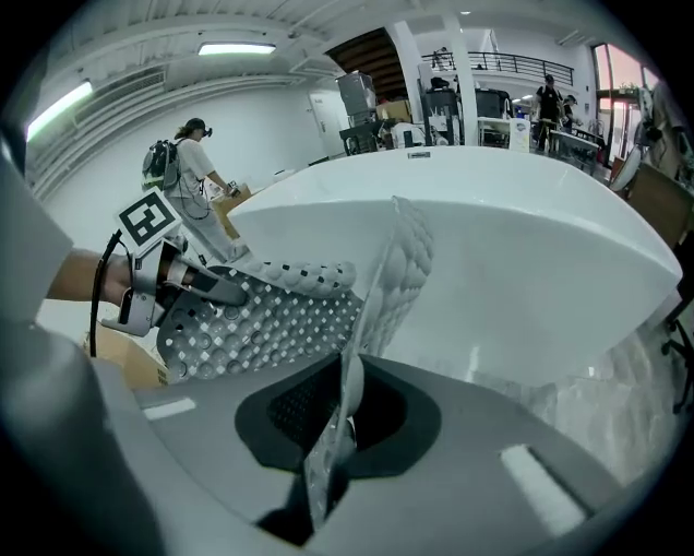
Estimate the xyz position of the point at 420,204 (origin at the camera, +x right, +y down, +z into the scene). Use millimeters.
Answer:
(110, -109, 222)

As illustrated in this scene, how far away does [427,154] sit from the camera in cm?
61.2

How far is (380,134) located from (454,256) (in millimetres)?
1809

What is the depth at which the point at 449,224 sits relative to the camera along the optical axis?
0.719ft

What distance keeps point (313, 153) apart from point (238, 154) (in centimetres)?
204.5

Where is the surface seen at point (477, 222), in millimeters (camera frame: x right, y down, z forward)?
(184, -77, 190)

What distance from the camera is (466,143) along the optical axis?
1770 millimetres

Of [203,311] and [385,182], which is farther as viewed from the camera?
[385,182]

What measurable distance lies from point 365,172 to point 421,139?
3.329 ft

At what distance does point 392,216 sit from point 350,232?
9.8cm

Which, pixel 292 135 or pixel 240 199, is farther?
pixel 292 135

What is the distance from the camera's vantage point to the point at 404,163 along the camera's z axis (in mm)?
695

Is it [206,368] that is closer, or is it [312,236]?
[206,368]

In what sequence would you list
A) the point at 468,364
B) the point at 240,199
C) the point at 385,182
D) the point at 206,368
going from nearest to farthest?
the point at 206,368, the point at 468,364, the point at 385,182, the point at 240,199

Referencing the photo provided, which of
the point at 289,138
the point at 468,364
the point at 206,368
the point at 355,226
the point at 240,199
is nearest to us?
the point at 206,368

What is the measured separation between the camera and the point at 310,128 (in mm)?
3341

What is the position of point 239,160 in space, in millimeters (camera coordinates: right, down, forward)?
(-2028, -2218, 2371)

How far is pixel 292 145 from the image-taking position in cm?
315.7

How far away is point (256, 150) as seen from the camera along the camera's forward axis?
2563 millimetres

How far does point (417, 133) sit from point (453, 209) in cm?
169.8

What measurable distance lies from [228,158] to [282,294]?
3584mm

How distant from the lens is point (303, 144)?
11.088ft

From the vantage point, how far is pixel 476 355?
1.337 feet
